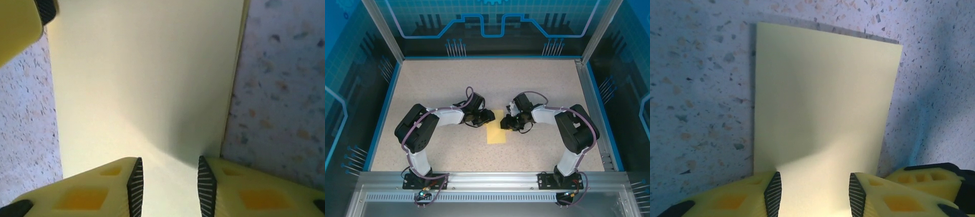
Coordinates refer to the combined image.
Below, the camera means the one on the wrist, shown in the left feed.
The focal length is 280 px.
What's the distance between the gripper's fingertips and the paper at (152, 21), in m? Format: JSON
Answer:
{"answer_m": 0.049}
